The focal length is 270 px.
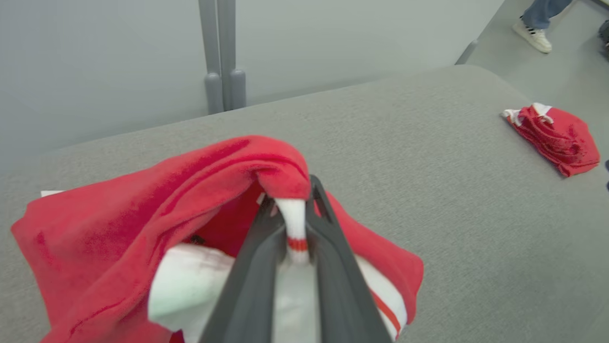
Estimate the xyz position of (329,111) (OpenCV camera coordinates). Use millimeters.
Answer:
(42, -103, 468)

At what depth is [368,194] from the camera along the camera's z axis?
0.370 m

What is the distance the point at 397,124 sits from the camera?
47.2 centimetres

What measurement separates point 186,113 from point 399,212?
23.46 inches

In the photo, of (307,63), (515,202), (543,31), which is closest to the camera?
(515,202)

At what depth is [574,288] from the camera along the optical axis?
37.6 centimetres

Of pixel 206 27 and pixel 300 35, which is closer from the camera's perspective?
pixel 206 27

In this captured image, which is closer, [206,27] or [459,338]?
[459,338]

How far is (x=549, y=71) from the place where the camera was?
175.3 cm

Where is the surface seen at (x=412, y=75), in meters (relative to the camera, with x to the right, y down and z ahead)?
(0.237, -0.211, 0.605)

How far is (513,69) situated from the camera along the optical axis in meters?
1.661

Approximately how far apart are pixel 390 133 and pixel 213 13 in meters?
0.433

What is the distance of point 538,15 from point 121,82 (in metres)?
2.427

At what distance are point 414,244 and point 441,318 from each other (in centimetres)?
8.4

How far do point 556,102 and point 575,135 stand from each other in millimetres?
1443

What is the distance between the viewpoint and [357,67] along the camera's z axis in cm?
87.3

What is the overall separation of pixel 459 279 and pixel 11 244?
1.670 feet

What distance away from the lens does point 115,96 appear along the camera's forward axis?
57.1 centimetres

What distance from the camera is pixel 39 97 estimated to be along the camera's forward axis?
19.43 inches

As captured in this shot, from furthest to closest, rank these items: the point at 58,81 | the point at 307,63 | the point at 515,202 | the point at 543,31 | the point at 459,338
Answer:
the point at 543,31 > the point at 307,63 > the point at 58,81 > the point at 515,202 > the point at 459,338

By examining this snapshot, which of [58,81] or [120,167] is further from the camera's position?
[58,81]

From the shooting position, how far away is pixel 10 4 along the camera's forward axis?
365 millimetres

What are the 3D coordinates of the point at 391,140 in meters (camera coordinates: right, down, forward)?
(0.138, -0.049, 0.441)
